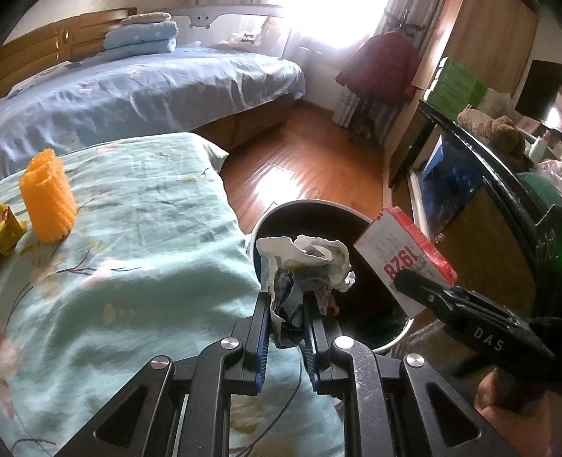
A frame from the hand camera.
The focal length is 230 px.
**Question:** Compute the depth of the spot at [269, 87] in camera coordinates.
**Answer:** roughly 1060 millimetres

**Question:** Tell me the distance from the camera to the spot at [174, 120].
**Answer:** roughly 592 millimetres

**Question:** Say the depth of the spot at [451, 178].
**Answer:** roughly 586 millimetres

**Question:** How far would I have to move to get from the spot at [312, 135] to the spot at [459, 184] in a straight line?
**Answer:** roughly 1343 millimetres

